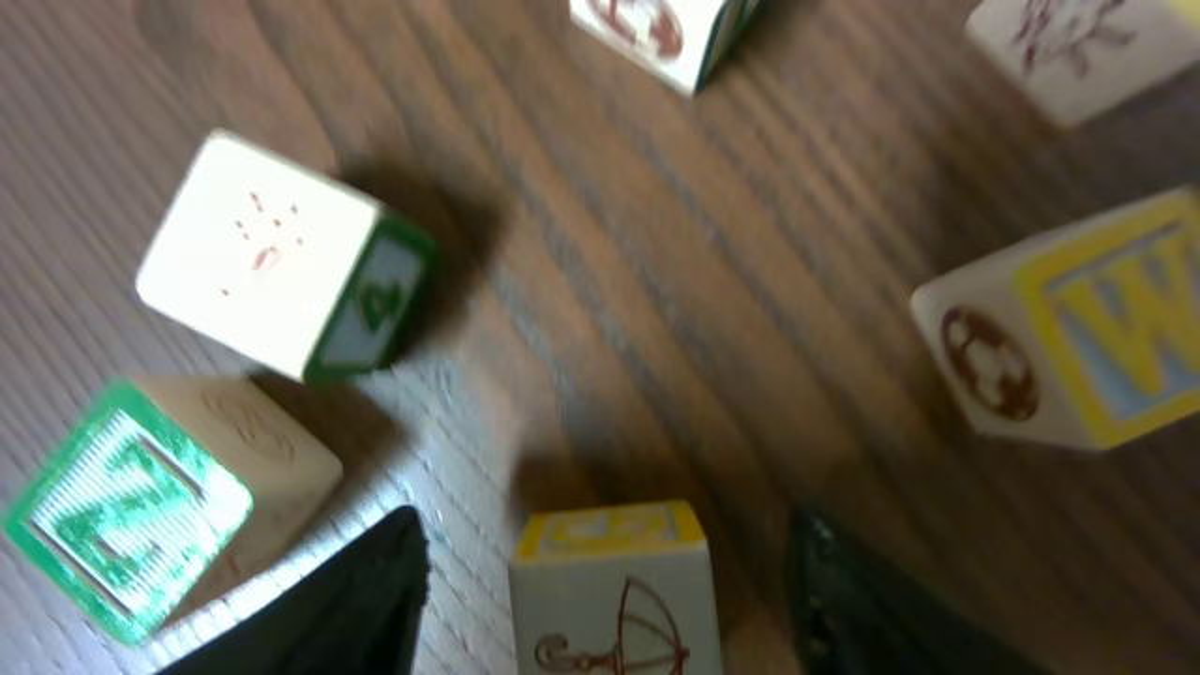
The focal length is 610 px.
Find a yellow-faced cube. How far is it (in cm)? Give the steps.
Position in the image: (610, 574)
Edge pixels: (512, 604), (711, 586)
Apparent size = √((711 − 512)² + (604 − 586)²) = 200 px
Physical size ≈ 2.9 cm
Distance = focal length × physical size / apparent size = 610 × 2.9 / 200 = 8.8 cm
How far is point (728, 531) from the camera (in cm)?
11.6
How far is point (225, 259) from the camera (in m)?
0.092
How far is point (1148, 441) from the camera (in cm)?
11.4
